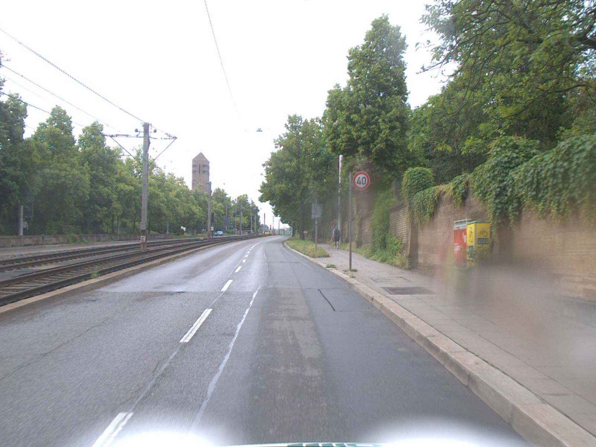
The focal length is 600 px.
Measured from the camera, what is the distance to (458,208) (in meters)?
15.2

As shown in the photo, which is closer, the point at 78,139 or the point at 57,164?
the point at 57,164

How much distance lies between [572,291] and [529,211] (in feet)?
6.50

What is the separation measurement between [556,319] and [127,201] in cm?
7579

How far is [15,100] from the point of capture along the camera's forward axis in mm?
48911

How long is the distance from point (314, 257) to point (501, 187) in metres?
18.3

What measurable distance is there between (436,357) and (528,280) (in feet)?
15.2

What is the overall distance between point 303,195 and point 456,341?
71.5m

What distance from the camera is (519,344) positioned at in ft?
22.5

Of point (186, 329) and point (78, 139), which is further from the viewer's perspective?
point (78, 139)

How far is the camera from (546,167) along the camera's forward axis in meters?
9.45

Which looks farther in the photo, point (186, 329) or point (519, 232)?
point (519, 232)

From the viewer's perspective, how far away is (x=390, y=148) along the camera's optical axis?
138ft

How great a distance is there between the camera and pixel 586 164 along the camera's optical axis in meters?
8.10

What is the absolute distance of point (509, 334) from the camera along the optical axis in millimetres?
7511

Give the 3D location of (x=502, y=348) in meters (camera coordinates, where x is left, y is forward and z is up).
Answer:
(-2.28, 6.72, -1.33)

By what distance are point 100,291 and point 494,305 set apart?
8.66 meters

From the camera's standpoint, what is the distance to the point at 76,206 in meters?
67.6

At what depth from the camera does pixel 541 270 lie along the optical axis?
1018cm

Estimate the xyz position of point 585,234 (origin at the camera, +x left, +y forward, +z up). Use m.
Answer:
(-4.14, 8.63, -0.15)

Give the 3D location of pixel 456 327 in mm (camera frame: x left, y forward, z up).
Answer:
(-2138, 8076, -1329)

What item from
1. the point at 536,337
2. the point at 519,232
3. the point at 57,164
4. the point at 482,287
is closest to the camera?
the point at 536,337

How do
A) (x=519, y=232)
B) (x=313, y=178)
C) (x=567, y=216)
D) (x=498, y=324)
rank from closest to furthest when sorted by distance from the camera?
(x=498, y=324), (x=567, y=216), (x=519, y=232), (x=313, y=178)
